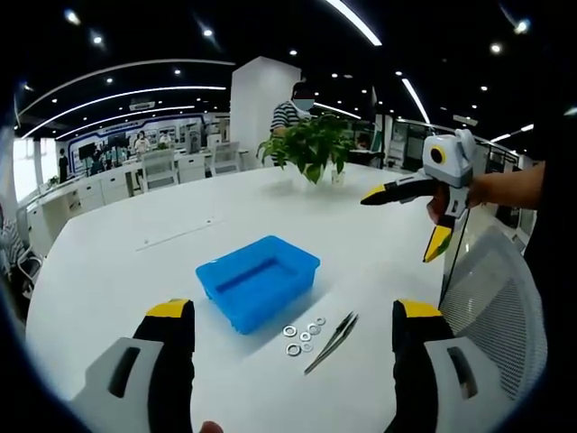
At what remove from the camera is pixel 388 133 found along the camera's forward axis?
17.012 feet

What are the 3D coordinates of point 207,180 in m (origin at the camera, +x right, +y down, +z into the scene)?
(-0.484, -0.207, 1.003)

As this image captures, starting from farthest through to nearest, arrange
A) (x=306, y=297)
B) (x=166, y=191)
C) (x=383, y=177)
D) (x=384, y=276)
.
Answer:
(x=383, y=177), (x=166, y=191), (x=384, y=276), (x=306, y=297)

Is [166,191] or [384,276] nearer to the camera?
[384,276]

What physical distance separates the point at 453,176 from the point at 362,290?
0.238 m

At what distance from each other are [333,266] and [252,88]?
3.503 metres

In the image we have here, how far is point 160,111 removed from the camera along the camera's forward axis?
4170 mm

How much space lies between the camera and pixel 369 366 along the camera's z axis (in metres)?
0.169

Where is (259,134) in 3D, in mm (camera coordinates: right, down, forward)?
(-571, -1415, 3038)

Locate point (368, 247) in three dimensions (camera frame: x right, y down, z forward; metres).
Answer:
(0.183, 0.074, 0.430)

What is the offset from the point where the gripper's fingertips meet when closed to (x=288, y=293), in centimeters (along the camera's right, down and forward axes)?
(-0.8, 5.2, 14.5)

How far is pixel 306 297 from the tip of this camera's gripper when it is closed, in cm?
19.1

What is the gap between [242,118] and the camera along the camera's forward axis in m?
3.094

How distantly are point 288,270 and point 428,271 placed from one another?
0.312 metres

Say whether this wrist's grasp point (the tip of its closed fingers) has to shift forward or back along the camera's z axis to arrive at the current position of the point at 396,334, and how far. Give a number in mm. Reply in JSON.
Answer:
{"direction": "back", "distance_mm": 40}

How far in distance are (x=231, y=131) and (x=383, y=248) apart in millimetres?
3660

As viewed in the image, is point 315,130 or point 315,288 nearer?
point 315,288

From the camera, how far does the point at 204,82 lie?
3488mm

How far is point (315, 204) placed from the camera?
68.8cm

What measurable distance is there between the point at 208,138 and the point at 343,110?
385.1cm

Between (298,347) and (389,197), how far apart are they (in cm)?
25.1

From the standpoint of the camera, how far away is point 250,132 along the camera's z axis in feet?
9.952

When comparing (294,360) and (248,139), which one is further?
(248,139)

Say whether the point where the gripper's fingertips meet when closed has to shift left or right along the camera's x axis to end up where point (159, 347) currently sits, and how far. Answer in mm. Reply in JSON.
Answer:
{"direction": "left", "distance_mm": 60}

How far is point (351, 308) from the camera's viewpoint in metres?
0.267

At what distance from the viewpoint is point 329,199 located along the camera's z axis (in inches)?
29.27

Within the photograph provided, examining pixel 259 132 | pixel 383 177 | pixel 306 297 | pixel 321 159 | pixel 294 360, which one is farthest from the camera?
pixel 259 132
